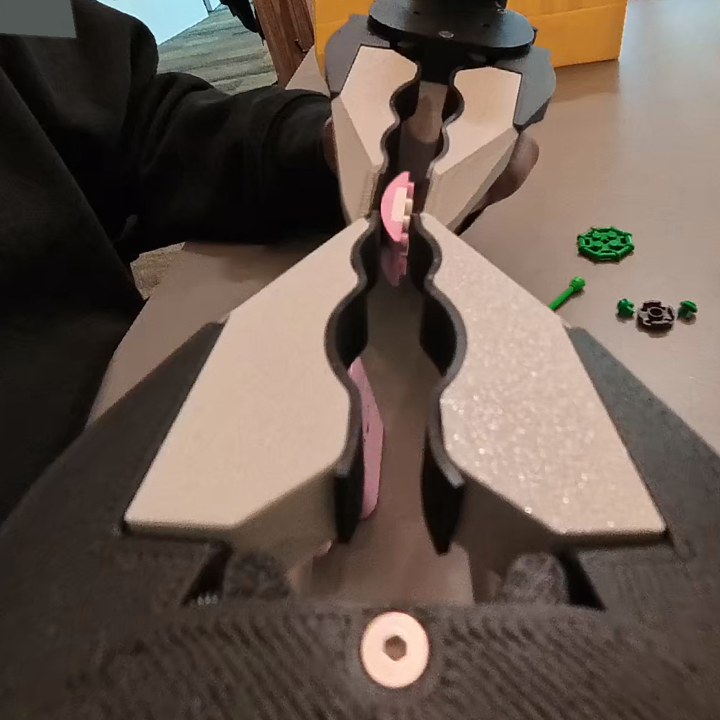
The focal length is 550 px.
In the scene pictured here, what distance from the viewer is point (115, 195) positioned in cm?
39.5

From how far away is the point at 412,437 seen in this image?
0.785ft

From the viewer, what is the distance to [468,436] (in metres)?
0.077

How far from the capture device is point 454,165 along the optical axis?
0.531ft

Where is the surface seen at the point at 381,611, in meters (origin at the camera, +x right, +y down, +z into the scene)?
(0.003, 0.023, 0.058)

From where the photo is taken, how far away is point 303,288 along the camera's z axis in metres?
0.104

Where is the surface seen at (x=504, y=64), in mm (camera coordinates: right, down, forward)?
(59, -120, 202)

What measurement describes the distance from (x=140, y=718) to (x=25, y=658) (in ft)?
0.052

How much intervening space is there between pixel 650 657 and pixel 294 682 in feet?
0.103

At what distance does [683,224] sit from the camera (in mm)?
286

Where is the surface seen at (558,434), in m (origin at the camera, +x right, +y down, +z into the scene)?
(0.027, 0.009, 0.076)

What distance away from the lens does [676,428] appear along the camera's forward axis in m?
0.076

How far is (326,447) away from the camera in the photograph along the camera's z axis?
77 millimetres

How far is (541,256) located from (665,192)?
0.094 metres

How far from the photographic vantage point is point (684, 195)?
30.2 cm
